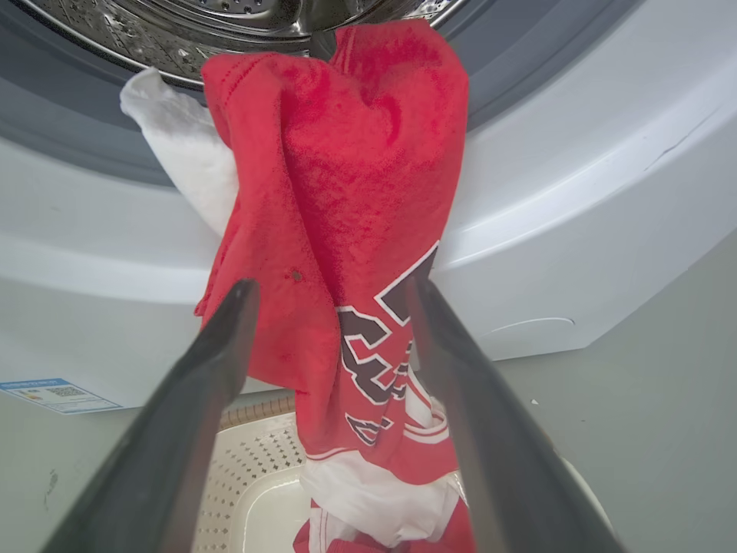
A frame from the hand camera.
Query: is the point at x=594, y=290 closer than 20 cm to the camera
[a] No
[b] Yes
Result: [a] No
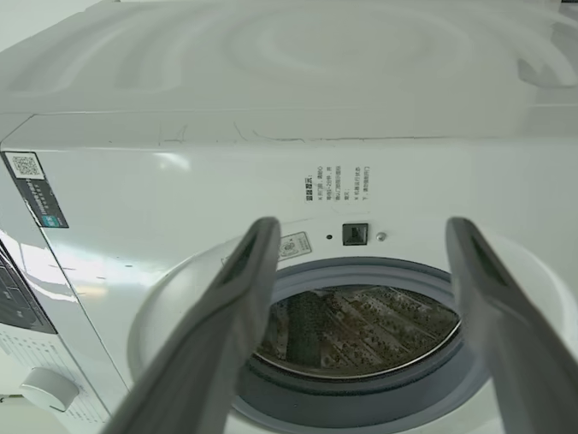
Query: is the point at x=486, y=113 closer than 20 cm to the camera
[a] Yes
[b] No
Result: [b] No
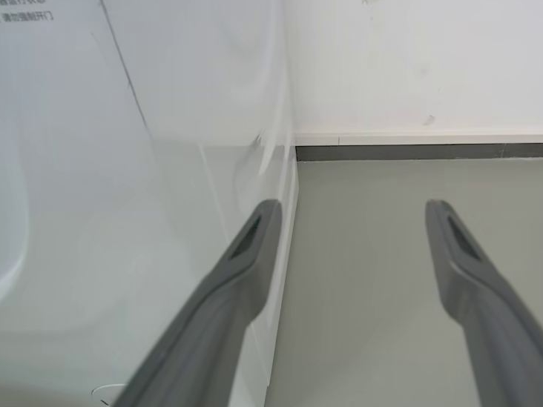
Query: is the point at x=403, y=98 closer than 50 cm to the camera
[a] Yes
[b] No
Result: [b] No
